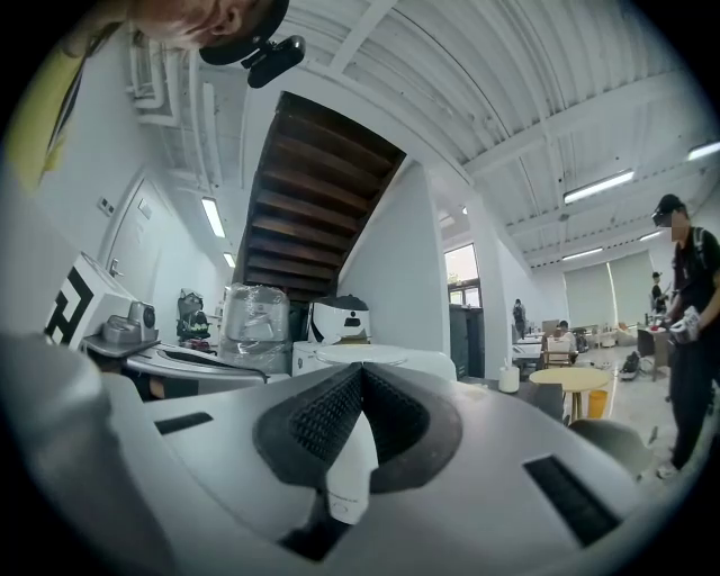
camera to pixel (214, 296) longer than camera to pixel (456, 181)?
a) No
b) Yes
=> b)
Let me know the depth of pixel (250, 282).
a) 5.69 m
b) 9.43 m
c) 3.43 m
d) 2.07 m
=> d)
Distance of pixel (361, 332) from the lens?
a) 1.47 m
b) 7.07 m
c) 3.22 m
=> a)
